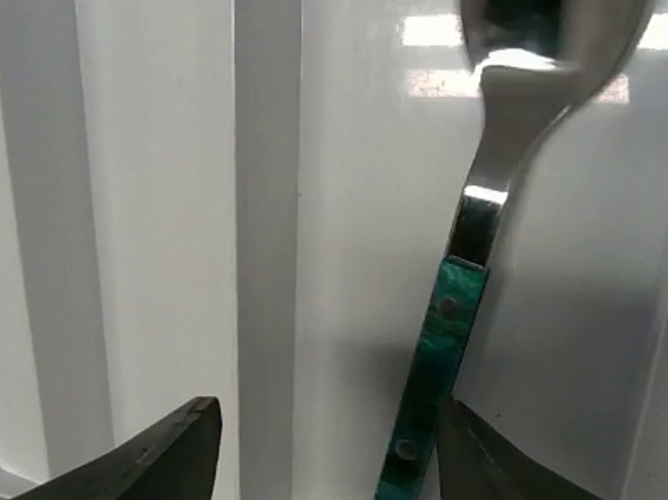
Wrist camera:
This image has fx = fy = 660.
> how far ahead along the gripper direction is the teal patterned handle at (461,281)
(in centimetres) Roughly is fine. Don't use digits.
four centimetres
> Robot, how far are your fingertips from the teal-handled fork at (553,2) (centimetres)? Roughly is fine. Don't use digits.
ten centimetres
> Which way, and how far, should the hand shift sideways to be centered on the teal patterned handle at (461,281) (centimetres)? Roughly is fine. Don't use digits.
right: three centimetres
